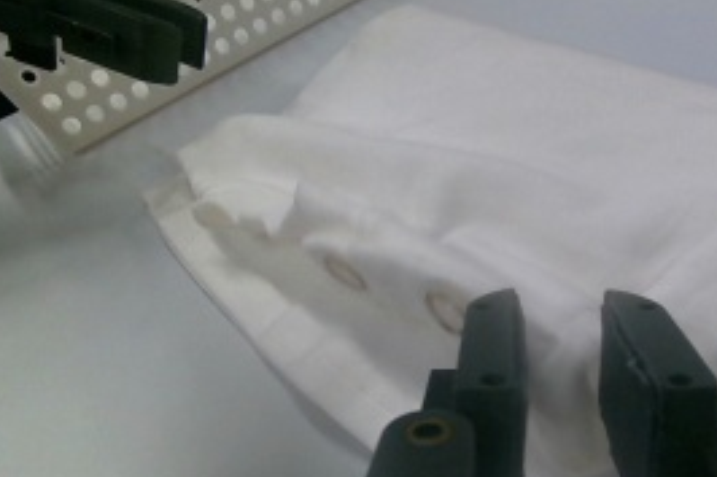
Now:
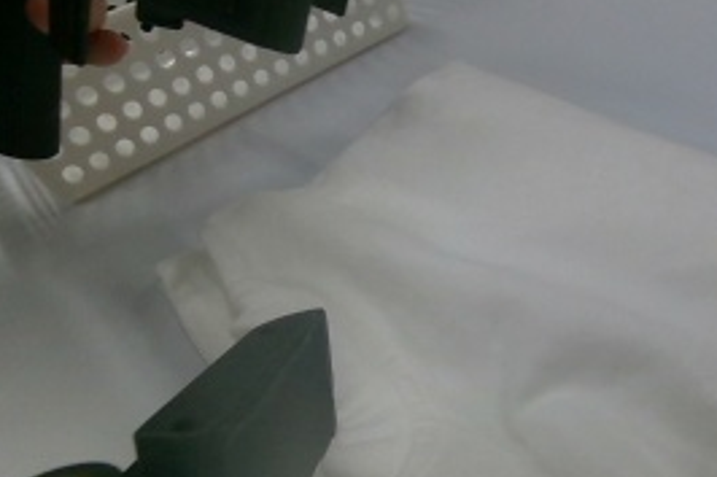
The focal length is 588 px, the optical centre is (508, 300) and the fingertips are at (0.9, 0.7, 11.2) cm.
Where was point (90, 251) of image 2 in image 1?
[89, 188]
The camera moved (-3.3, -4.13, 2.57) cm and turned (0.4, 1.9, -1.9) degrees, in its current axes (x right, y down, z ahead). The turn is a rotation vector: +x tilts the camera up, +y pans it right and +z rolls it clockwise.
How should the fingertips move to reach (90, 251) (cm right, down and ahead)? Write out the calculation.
Match in image 1: (89, 188)
Lens distortion: small
Without the rotation = (89, 188) rotated by (-0.4, -1.9, 1.9) degrees = (64, 175)
Shift in y = 175 - 251 = -76 px
Pixels from centre = 175 - 300 = -125 px
Depth = (focal length * move down - pixels from centre * move ahead) / shift = (588 * (-4.13) - (-125) * 2.57) / (-76) = (-2428.44 - (-321.25)) / (-76) = -2107.19 / (-76) = 27.7 cm
Right of the camera: about -19.9 cm
Down from the camera: about -2.3 cm
From the fingertips = (right, down, depth) - fingertips = (-19.9, -2.3, 27.7) - (0.9, 0.7, 11.2) = (-20.8, -3.0, 16.5) cm
Between the fingers? no
